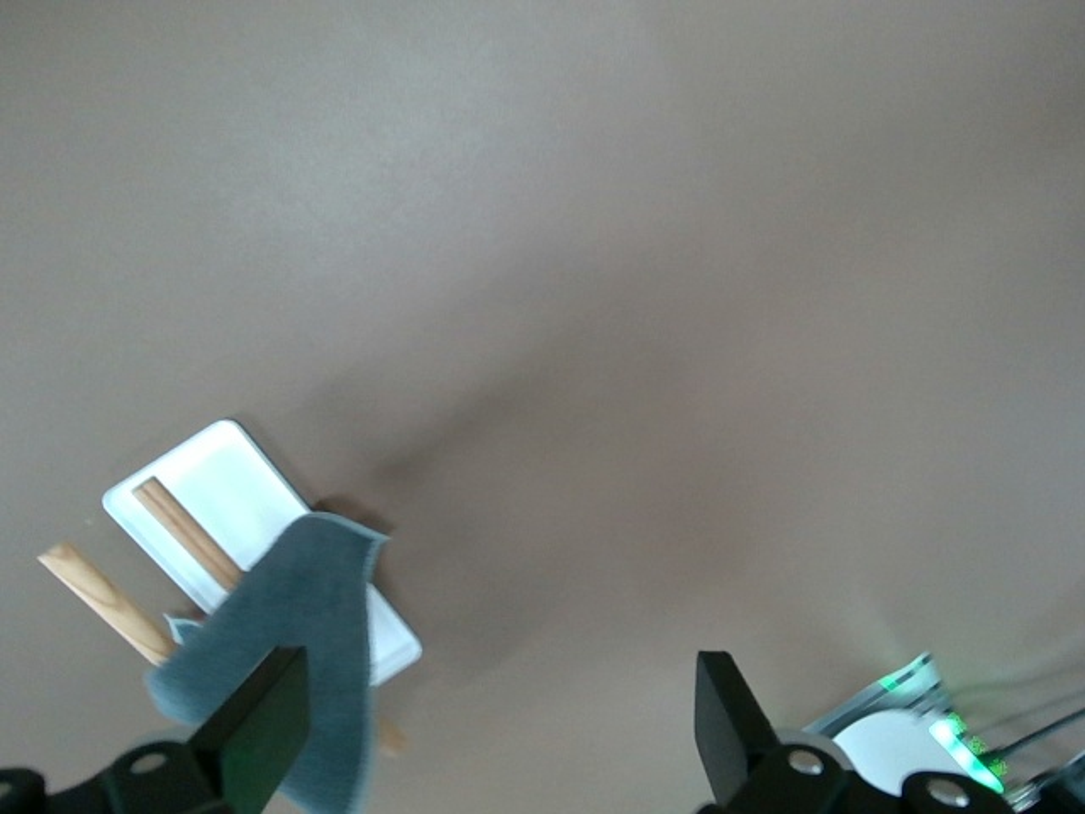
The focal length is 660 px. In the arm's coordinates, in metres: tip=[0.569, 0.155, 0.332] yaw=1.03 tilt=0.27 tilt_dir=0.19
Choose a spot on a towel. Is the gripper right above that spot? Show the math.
Towel: pixel (302, 594)
Spot straight below the gripper: (450, 374)
Offset right in the picture ≈ -0.094 m
Offset up in the picture ≈ -0.095 m
Picture right, in the arm's axes = (cos(yaw), sin(yaw)) = (cos(1.03), sin(1.03)) = (0.515, 0.857)
Picture up, in the arm's axes = (-sin(yaw), cos(yaw)) = (-0.857, 0.515)
Move = offset right × picture right + offset up × picture up = -0.094 × (0.515, 0.857) + (-0.095) × (-0.857, 0.515) = (0.033, -0.129) m
New position = tip + move = (0.569, 0.155) + (0.033, -0.129) = (0.602, 0.026) m
Distance to move = √(0.033² + (-0.129)²) = 0.133 m
Lined up (within 0.02 m)? 0.133 ≥ 0.02, so no
